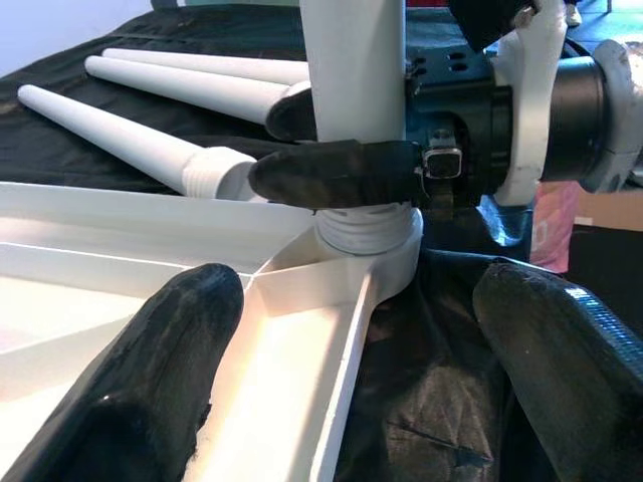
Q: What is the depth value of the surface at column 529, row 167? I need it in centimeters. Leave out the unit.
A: 14.4
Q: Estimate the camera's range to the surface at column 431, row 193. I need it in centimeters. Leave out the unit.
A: 15.5
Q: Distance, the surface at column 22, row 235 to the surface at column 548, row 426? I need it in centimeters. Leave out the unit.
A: 30.0
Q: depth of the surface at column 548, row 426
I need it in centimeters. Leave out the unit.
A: 7.5
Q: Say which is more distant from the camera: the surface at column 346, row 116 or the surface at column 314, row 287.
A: surface at column 314, row 287
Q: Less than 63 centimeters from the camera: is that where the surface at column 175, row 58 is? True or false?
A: True.
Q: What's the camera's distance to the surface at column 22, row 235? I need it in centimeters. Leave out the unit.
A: 25.4
